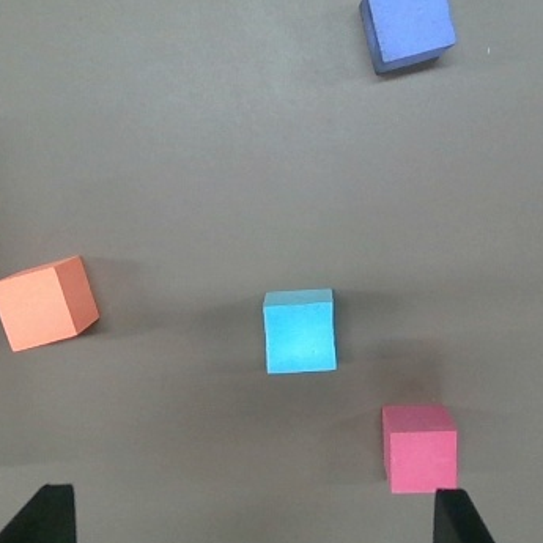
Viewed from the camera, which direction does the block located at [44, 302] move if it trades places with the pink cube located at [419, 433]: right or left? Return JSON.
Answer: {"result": "right"}
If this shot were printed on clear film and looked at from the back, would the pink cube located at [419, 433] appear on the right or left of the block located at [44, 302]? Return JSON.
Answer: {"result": "left"}
